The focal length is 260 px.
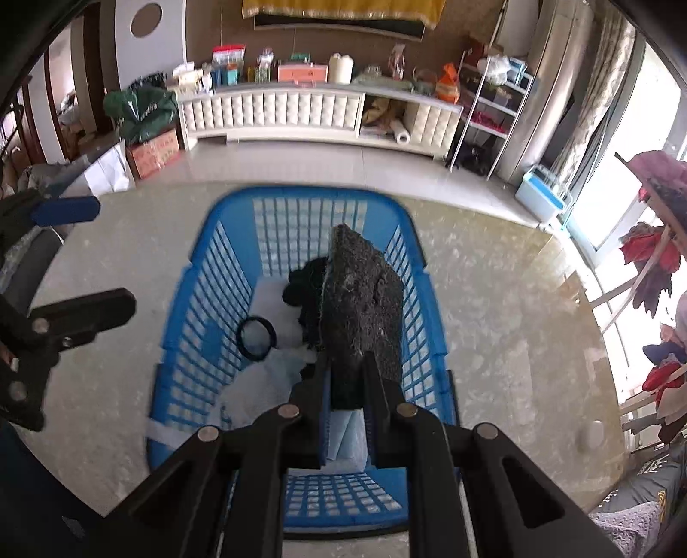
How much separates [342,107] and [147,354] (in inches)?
58.33

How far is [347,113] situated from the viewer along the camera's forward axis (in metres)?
1.240

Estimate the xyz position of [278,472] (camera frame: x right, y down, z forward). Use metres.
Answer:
(-0.017, 0.044, 0.052)

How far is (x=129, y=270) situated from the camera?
0.944 feet

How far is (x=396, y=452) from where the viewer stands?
63 mm

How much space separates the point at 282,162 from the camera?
1241 millimetres

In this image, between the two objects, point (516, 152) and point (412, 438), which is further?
point (516, 152)

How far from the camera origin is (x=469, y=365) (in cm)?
27.3

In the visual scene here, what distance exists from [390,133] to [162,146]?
4.568 feet

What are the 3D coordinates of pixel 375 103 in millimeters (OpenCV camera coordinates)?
(185, -1178, 1330)

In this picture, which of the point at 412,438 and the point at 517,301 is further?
the point at 517,301

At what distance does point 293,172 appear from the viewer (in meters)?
1.197

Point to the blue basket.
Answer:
(202, 274)

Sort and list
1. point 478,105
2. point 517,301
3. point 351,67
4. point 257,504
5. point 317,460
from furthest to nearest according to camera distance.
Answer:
point 478,105
point 351,67
point 517,301
point 317,460
point 257,504

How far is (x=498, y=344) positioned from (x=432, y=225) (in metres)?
0.215

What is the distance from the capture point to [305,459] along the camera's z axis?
0.061 metres

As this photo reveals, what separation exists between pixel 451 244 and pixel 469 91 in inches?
55.06

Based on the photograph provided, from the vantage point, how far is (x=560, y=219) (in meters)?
1.350
